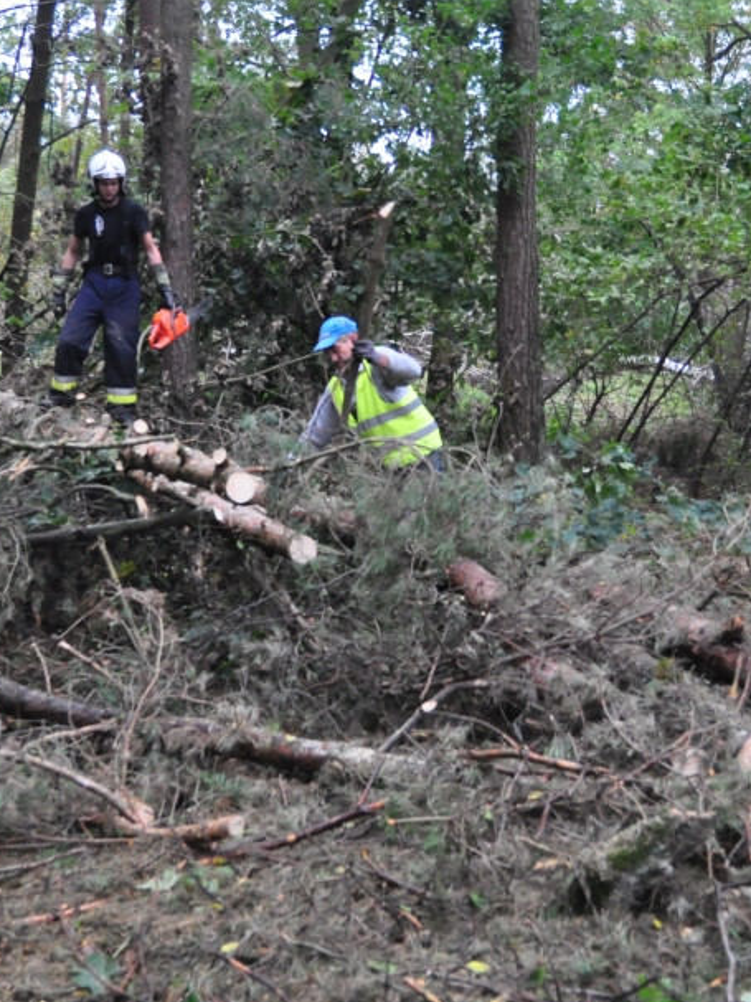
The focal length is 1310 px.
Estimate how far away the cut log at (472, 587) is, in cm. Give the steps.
Endpoints: (449, 564), (499, 603)
Actual span ≈ 31.1 cm
Span in the image = √((499 − 449)² + (603 − 564)²) = 63 px
Distance = focal length × actual span ÷ span in the image = 1310 × 31.1 ÷ 63 = 646.7 cm
